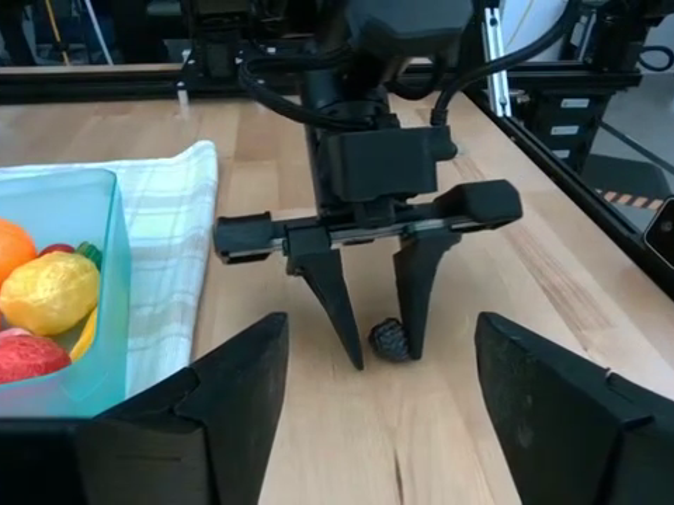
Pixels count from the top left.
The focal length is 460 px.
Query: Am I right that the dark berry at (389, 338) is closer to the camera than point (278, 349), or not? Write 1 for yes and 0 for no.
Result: 0
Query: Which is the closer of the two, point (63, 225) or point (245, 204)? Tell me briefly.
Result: Point (63, 225) is in front.
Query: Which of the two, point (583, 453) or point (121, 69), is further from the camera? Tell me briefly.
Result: The more distant is point (121, 69).
